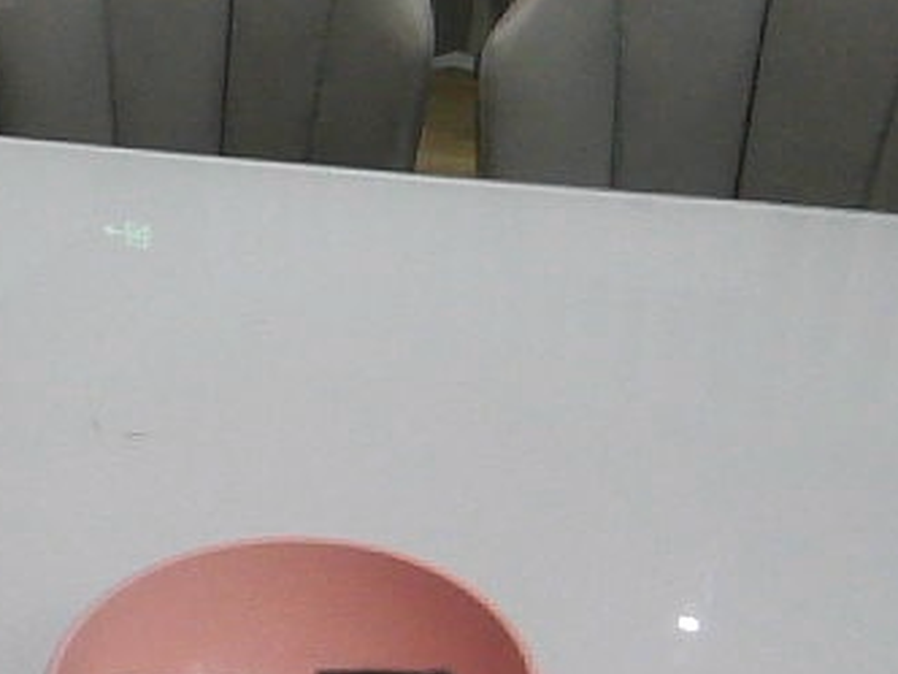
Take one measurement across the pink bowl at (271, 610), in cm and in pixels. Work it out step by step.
True size ≈ 13.6 cm
Edges: (52, 664), (520, 641)
Size in pixels = √((520 − 52)² + (664 − 641)²) = 469 px
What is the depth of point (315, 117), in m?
1.376
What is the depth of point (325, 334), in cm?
69.8
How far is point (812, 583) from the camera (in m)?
0.502
